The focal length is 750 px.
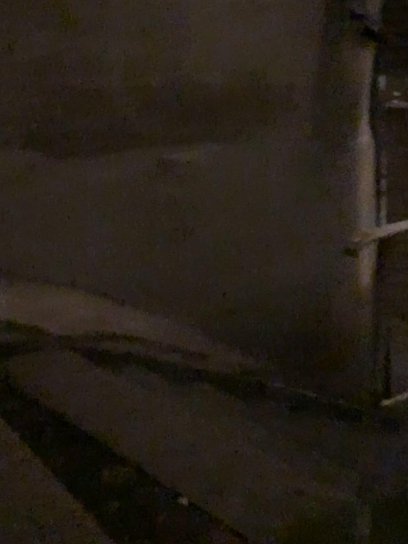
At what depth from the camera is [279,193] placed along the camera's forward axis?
364 cm

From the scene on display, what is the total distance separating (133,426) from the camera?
248cm

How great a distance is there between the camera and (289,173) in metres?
3.61

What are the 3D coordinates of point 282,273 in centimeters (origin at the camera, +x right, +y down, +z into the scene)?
(40, 1, 382)

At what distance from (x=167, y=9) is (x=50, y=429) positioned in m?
1.81

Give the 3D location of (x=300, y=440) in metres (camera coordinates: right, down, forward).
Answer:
(0.37, 0.64, 2.89)

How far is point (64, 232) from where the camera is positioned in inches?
136

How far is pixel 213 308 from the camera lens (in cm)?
380

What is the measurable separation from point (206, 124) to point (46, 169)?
0.75 metres

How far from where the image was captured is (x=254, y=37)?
3.29 m

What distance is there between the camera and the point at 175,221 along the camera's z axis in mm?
3570

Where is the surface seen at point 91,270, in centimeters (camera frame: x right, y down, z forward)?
(-53, -1, 357)

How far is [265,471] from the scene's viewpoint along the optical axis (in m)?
2.30

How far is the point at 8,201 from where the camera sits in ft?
11.0

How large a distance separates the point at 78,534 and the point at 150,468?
46 centimetres
